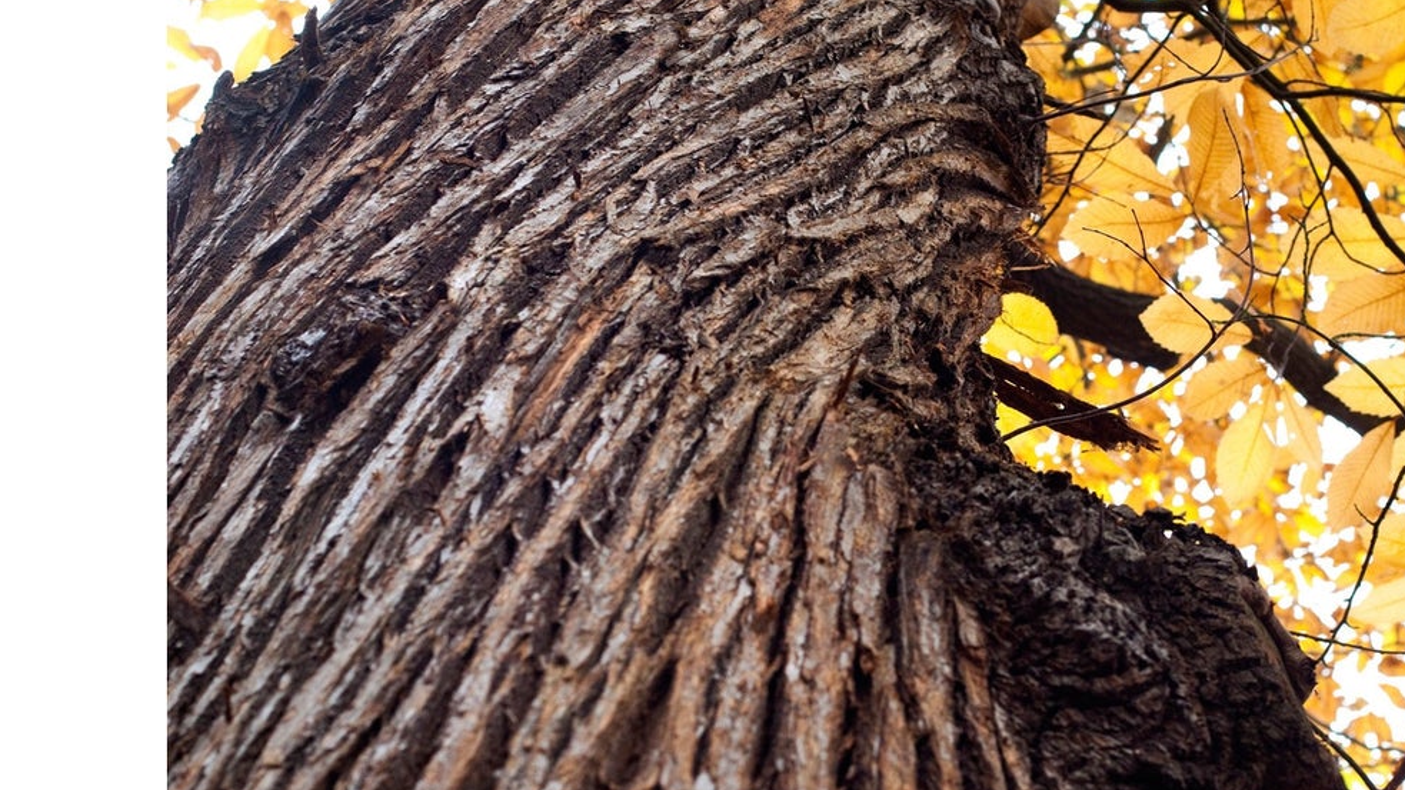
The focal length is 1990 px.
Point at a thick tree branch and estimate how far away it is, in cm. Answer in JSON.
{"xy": [1144, 350], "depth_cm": 216.5}
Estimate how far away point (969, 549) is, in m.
1.08
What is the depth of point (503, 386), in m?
1.07
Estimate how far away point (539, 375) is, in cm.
107.7
